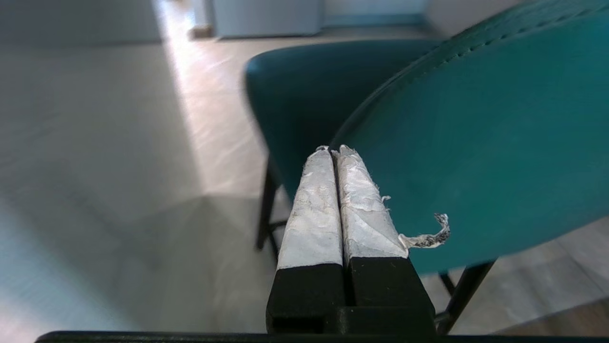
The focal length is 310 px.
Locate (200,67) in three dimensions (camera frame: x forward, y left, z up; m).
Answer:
(1.547, 0.519, 0.542)

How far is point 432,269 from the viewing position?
0.292m

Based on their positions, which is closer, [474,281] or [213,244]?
[474,281]

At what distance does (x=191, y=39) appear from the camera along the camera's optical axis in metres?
1.718

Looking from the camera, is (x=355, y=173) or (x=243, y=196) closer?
(x=355, y=173)

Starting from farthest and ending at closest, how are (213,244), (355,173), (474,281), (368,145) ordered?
(213,244)
(474,281)
(368,145)
(355,173)

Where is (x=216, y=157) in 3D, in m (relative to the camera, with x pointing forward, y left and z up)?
(1.146, 0.325, 0.063)

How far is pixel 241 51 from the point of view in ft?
5.473

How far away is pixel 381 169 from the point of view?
7.44 inches

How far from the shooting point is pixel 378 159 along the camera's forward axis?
0.183 m

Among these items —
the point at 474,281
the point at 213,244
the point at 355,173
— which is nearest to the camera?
the point at 355,173

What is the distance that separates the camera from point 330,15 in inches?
75.17

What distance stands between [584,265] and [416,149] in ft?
3.971

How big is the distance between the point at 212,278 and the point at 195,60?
1188 millimetres

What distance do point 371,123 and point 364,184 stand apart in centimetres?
7.2

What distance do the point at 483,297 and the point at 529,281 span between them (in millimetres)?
181

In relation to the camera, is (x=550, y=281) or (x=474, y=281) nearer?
(x=474, y=281)

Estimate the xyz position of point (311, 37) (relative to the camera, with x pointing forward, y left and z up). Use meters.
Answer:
(1.861, -0.050, 0.831)

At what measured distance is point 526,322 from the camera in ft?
2.761

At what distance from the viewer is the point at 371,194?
0.329 ft

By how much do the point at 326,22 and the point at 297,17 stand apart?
0.257m

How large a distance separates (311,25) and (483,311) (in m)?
1.658

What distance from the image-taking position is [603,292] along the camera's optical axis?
3.050ft
